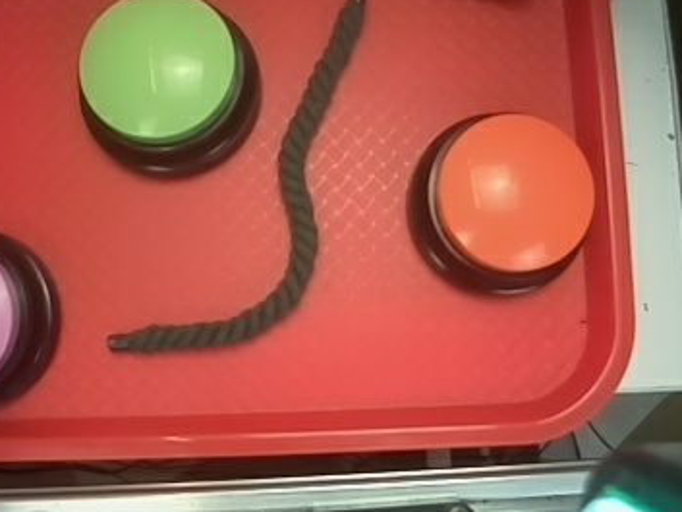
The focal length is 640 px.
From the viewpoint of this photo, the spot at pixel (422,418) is 289 mm away.
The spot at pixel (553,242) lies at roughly 284 mm from the camera.
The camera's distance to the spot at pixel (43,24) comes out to 320 mm.
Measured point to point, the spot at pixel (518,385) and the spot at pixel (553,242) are 69 mm apart.
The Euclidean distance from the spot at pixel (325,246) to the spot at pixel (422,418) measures 92 mm.
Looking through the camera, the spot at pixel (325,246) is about 306 mm away.
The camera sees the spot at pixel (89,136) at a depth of 310 mm.
